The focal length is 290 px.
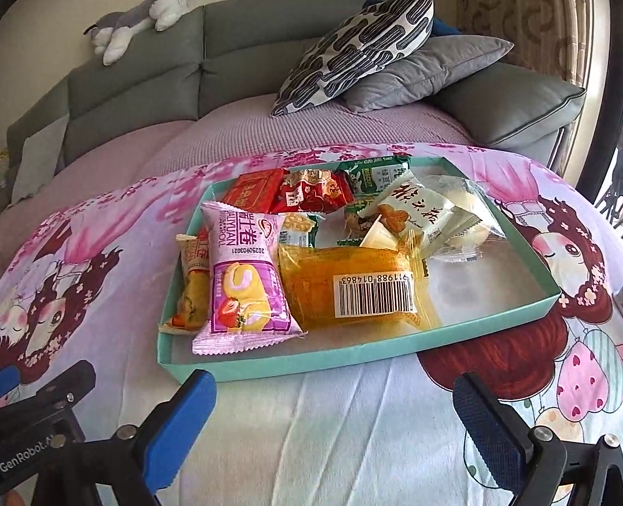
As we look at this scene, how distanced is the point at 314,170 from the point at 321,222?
0.167 ft

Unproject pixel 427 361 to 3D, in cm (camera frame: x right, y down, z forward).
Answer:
(7.3, 6.8, 16.1)

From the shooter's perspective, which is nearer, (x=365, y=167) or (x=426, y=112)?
(x=365, y=167)

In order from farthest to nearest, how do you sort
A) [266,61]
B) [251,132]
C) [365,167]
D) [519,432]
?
[266,61] > [251,132] > [365,167] > [519,432]

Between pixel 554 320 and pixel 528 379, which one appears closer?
pixel 528 379

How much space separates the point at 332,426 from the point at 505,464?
0.11m

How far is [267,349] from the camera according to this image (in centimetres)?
18.2

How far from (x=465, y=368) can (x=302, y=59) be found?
0.66 meters

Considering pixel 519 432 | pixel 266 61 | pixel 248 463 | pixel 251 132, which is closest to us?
pixel 519 432

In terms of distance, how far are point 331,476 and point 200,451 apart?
0.08 m

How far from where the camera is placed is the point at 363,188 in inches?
11.34

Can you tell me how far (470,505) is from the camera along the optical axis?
0.09 m

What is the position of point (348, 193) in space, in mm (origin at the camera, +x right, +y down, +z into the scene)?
(33, -54, 253)

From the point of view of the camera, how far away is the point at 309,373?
6.60 inches

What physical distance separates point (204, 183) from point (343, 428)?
1.172ft

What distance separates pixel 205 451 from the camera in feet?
0.43

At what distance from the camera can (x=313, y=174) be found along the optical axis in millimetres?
262

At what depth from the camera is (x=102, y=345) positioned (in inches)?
7.80

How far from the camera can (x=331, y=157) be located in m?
0.39

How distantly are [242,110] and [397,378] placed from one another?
2.442 feet

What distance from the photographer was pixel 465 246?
0.20 metres

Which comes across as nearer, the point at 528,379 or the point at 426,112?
the point at 528,379

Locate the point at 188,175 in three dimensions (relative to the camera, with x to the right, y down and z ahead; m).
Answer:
(-0.196, -0.127, 0.416)
